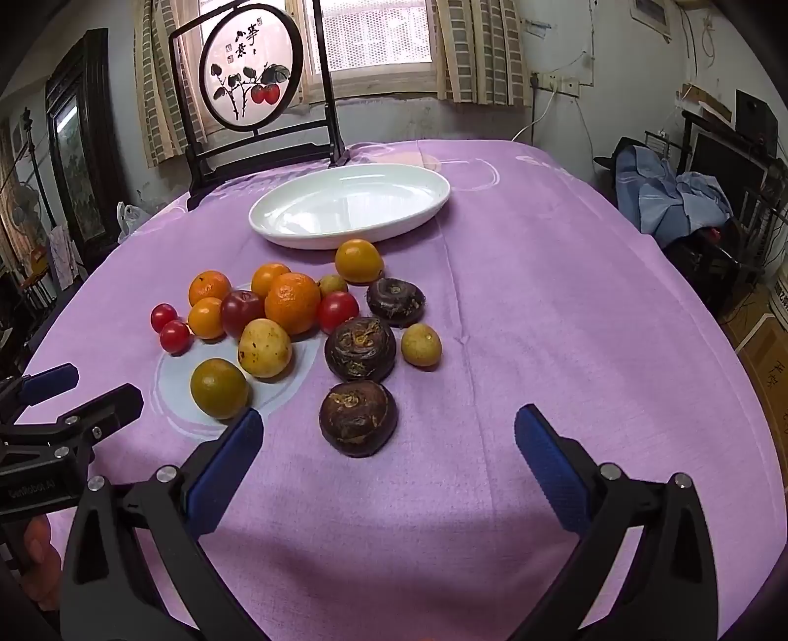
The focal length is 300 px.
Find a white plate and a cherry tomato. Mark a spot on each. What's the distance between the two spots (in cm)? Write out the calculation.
White plate: pixel (373, 201), depth ≈ 39.0 cm
Cherry tomato: pixel (338, 308), depth ≈ 20.8 cm
Gap across the image ≈ 15.5 cm
Depth gap = 39.0 − 20.8 = 18.2 cm
Total distance = √(gap across the image² + depth gap²) = √(15.5² + 18.2²) = 23.9 cm
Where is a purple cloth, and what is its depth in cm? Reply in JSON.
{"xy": [556, 308], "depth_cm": 21.1}
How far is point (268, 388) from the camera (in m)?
0.188
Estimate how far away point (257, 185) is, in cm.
53.5
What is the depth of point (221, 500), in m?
0.068
